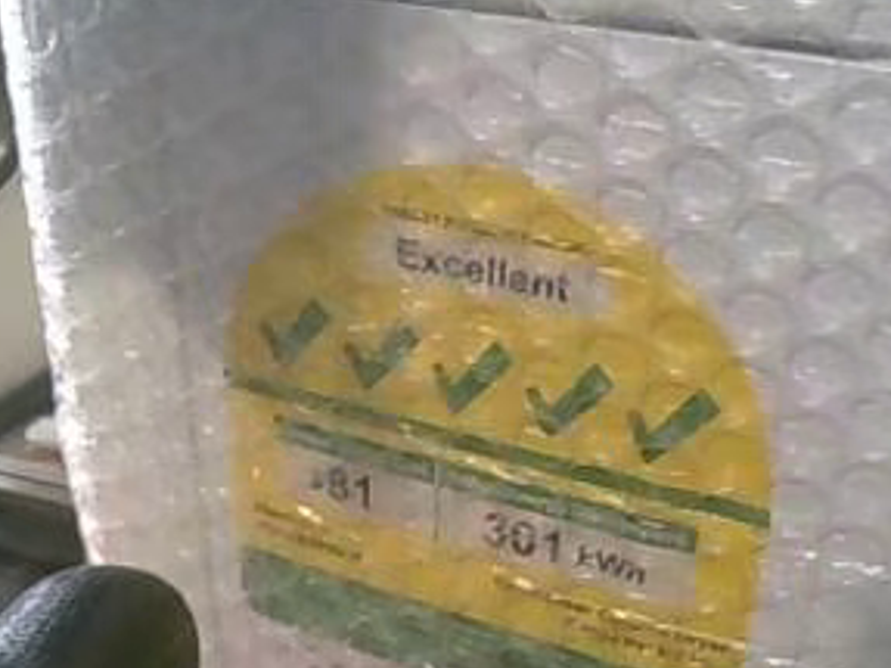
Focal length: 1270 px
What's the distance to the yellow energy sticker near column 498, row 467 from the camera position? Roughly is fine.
Approx. 7 inches
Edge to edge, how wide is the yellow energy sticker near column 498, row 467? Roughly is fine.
Approx. 3 inches
